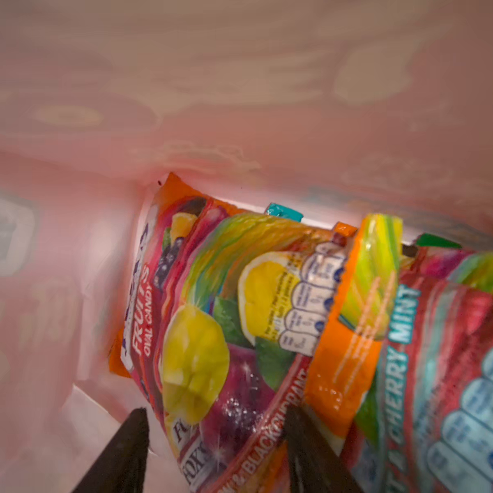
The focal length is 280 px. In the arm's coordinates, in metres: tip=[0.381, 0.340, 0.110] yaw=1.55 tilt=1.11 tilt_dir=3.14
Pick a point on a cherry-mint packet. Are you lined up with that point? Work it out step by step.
Cherry-mint packet: pixel (474, 366)
Spot straight below the gripper: (212, 428)
Offset right in the picture ≈ 0.070 m
Offset up in the picture ≈ 0.007 m
Picture right, in the arm's axes = (cos(yaw), sin(yaw)) = (cos(1.55), sin(1.55)) = (0.021, 1.000)
Picture up, in the arm's axes = (-sin(yaw), cos(yaw)) = (-1.000, 0.021)
Move = offset right × picture right + offset up × picture up = 0.070 × (0.021, 1.000) + 0.007 × (-1.000, 0.021) = (-0.006, 0.070) m
Target = tip + move = (0.381, 0.340) + (-0.006, 0.070) = (0.375, 0.410) m
Distance to move = √((-0.006)² + 0.070²) = 0.070 m
Lined up (within 0.02 m)? 0.070 ≥ 0.02, so no
